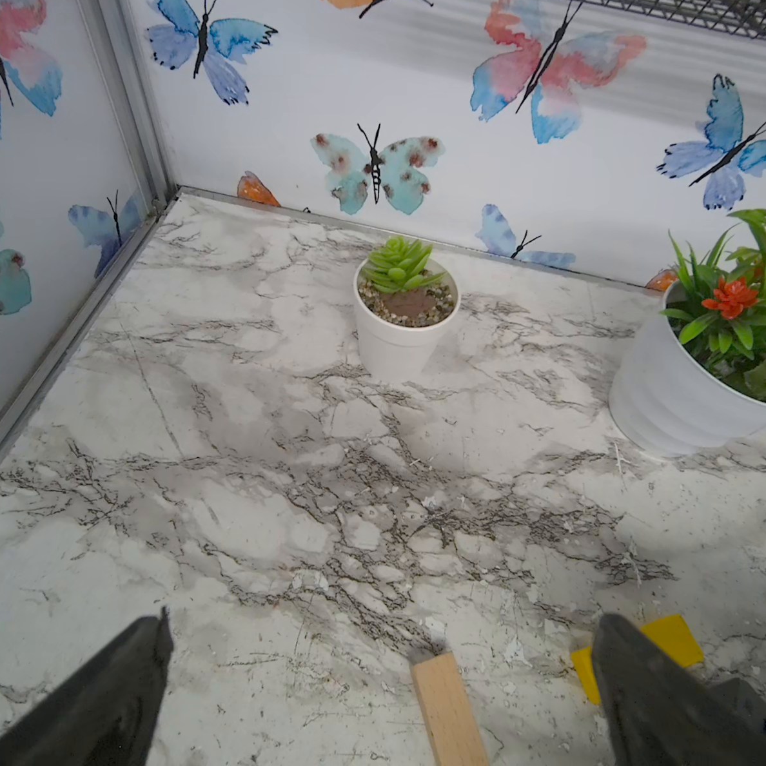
Question: how far is the hand from the yellow block at <668, 630> at the finger tips
(Unit: inches)
Answer: 13.0 in.

